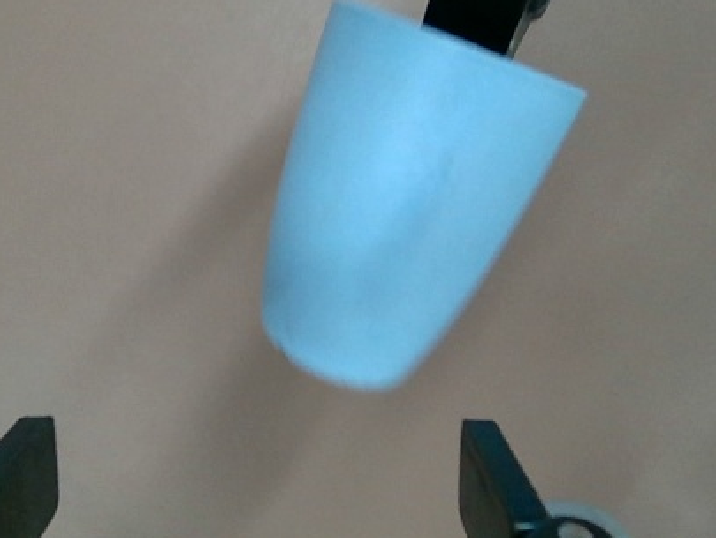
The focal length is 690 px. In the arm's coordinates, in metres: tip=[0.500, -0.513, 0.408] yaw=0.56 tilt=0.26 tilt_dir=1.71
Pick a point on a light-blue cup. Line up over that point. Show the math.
Light-blue cup: at (426, 137)
Spot straight below the gripper: (238, 351)
Gap right in the picture ≈ 0.057 m
Gap up in the picture ≈ 0.091 m
Picture right, in the arm's axes = (cos(yaw), sin(yaw)) = (cos(0.56), sin(0.56)) = (0.847, 0.531)
Picture up, in the arm's axes = (-sin(yaw), cos(yaw)) = (-0.531, 0.847)
Move = gap right × picture right + gap up × picture up = 0.057 × (0.847, 0.531) + 0.091 × (-0.531, 0.847) = (0.000, 0.107) m
Goal = tip + move = (0.500, -0.513) + (0.000, 0.107) = (0.500, -0.406) m
Distance to move = √(0.000² + 0.107²) = 0.107 m
Already lined up (within 0.02 m)? 0.107 ≥ 0.02, so no
